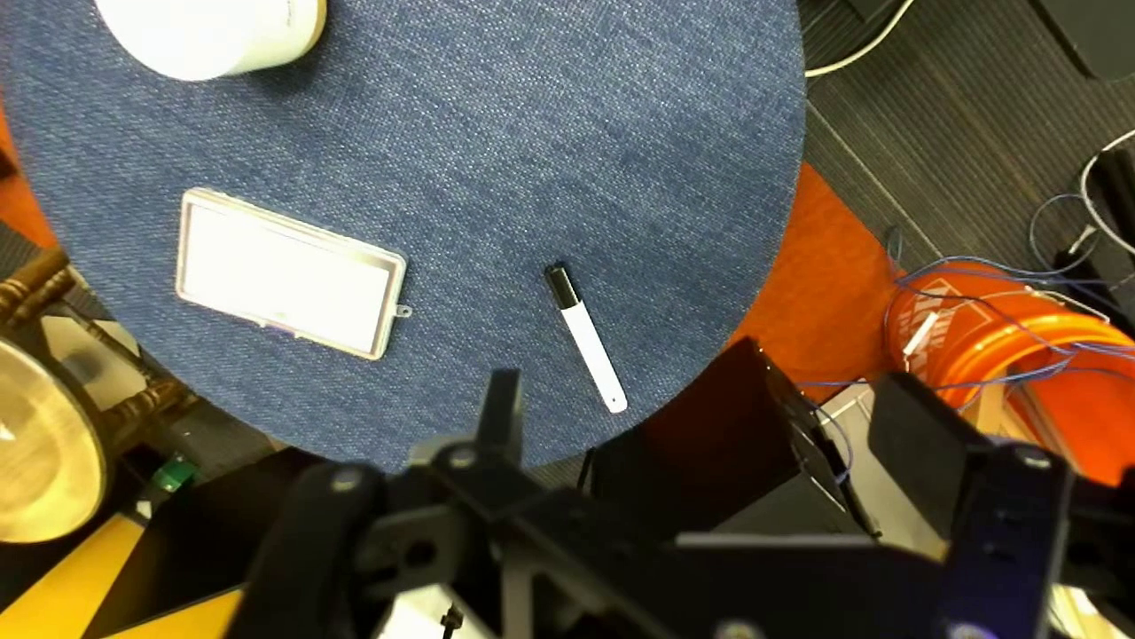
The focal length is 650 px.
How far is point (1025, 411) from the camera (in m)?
1.08
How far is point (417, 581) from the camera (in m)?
0.12
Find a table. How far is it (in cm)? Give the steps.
Pixel: (473, 177)
Opposite edges: (58, 234), (781, 234)
Apparent span = 781 − 58 = 723 px
Physical span ≈ 58.4 cm
Distance from the camera = focal length × physical span ÷ apparent span = 650 × 58.4 ÷ 723 = 52.5 cm
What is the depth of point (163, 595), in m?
1.27
